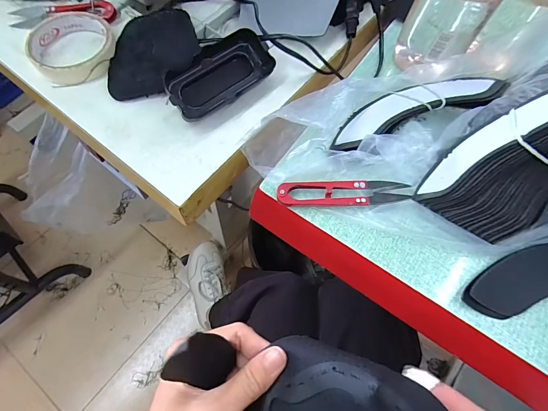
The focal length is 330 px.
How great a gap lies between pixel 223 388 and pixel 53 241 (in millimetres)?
1087

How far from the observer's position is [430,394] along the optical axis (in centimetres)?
21.6

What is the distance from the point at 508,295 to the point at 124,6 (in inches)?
19.20

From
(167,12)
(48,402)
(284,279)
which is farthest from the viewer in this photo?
(48,402)

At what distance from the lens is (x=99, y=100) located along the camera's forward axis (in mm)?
323

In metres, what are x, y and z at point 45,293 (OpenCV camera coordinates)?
(-0.688, 0.265, 0.953)

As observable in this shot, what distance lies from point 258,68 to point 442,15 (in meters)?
0.17

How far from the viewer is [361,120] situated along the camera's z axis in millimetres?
336

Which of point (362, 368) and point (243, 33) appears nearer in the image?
point (362, 368)

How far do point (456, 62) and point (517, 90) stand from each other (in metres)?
0.06

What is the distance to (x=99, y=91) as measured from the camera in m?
0.33

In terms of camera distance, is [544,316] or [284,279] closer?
[544,316]

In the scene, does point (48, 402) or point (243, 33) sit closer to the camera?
point (243, 33)

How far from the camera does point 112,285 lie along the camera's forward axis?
1001mm

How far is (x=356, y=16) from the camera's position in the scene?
14.78 inches

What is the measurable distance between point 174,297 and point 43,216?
17.59 inches

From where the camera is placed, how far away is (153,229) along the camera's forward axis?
1.06m

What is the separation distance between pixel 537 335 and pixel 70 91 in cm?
46.5

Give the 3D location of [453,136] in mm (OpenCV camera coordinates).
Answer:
(158, -62, 304)

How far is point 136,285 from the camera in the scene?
1.01m

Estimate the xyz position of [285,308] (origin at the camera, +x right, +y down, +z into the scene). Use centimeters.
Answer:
(1.5, 15.0, 48.2)

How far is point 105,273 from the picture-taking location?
39.81 inches

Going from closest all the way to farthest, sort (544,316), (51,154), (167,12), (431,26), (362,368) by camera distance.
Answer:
1. (362,368)
2. (544,316)
3. (431,26)
4. (167,12)
5. (51,154)
